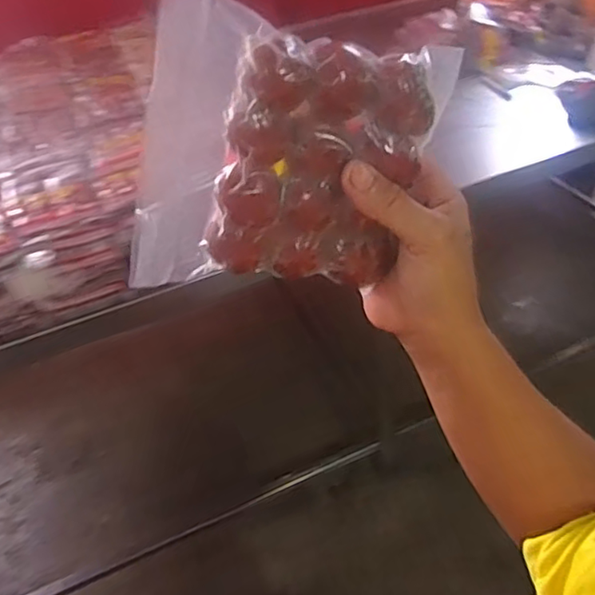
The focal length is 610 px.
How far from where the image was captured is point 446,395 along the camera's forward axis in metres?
0.361

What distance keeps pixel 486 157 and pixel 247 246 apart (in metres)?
1.355

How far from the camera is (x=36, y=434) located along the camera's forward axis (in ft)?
6.638

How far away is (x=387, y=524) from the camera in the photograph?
1479mm

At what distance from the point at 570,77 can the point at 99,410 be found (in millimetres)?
1685

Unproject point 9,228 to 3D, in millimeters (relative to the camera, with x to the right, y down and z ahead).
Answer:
(-401, -96, 869)

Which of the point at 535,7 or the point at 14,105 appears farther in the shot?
the point at 535,7

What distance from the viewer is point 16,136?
43.49 inches

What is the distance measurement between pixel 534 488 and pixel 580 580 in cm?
5.8

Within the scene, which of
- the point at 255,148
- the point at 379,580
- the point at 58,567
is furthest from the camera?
the point at 58,567

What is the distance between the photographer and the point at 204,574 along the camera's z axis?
56.60 inches

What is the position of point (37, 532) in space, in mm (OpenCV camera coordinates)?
(-657, 592, 1599)

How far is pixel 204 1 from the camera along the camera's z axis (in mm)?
267

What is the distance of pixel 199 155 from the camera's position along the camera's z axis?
0.305m

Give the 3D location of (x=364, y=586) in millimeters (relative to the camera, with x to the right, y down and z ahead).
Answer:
(155, 661, 1424)

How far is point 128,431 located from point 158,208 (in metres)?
1.620

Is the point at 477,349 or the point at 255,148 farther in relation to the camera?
the point at 477,349

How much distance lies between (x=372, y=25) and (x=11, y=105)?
0.874 m

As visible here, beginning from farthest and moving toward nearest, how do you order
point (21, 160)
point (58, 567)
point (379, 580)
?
point (58, 567), point (379, 580), point (21, 160)

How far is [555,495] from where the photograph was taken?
0.369 meters

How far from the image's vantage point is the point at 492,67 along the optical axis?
152.4 cm

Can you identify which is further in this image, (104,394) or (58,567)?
(104,394)

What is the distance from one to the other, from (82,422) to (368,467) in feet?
3.327
